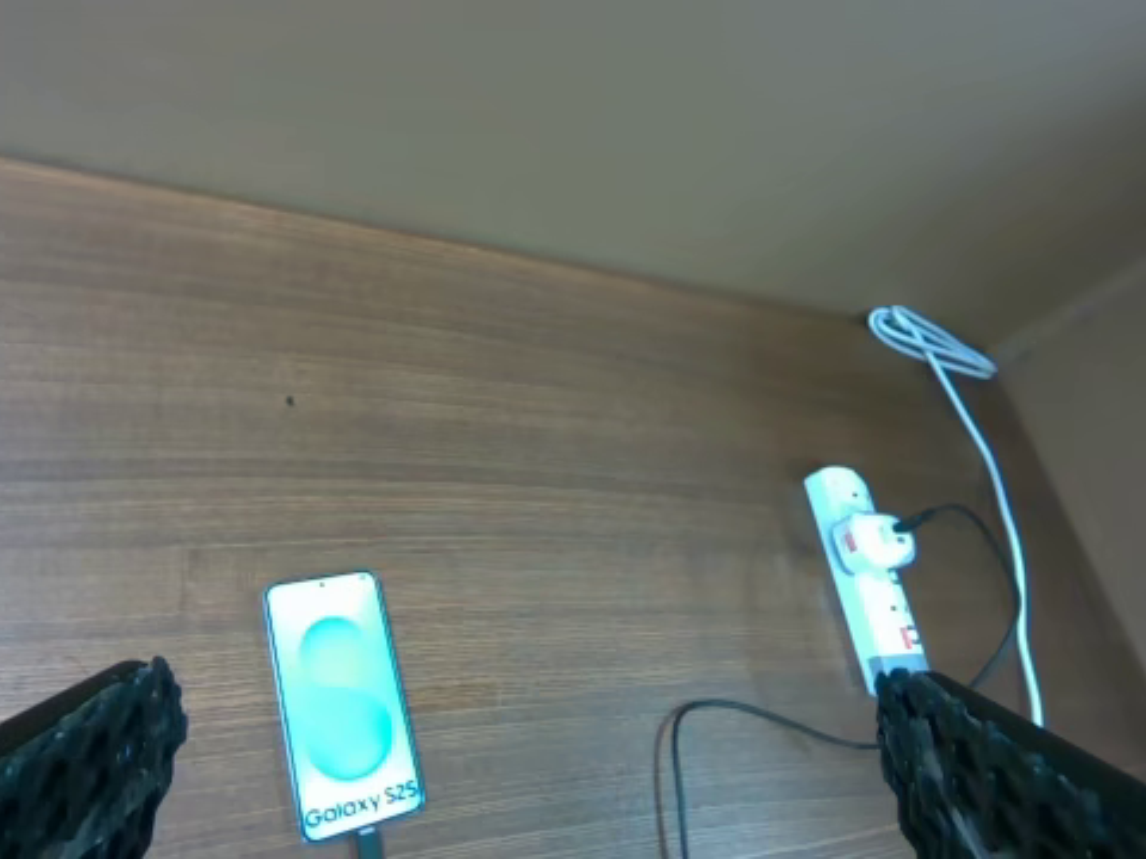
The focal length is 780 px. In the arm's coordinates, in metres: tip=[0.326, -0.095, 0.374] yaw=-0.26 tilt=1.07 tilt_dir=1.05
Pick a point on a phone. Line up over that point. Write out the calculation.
Phone: pixel (356, 774)
Going straight down, the gripper lands at: (215, 858)
Gap right in the image ~ 0.066 m
Gap up in the image ~ 0.044 m
Image right, in the arm's axes = (cos(yaw), sin(yaw)) = (cos(-0.26), sin(-0.26)) = (0.966, -0.257)
Image up, in the arm's axes = (-sin(yaw), cos(yaw)) = (0.257, 0.966)
Move = gap right * image right + gap up * image up = 0.066 * (0.966, -0.257) + 0.044 * (0.257, 0.966) = (0.075, 0.026) m
Goal = tip + move = (0.326, -0.095) + (0.075, 0.026) = (0.401, -0.069) m
Length of the move = sqrt(0.075**2 + 0.026**2) = 0.079 m
Already lined up (within 0.02 m)? 0.079 >= 0.02, so no
